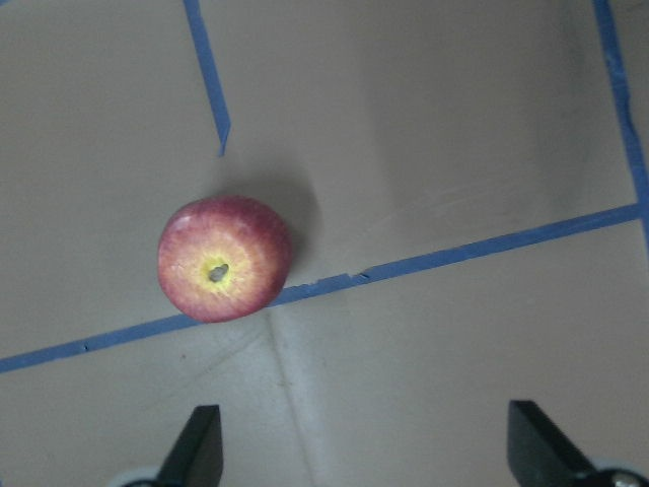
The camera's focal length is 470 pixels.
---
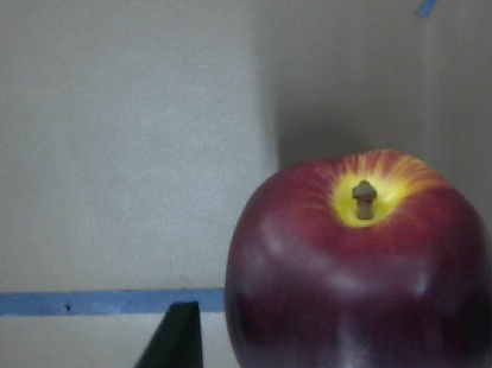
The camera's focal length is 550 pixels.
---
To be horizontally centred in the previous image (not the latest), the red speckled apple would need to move right.
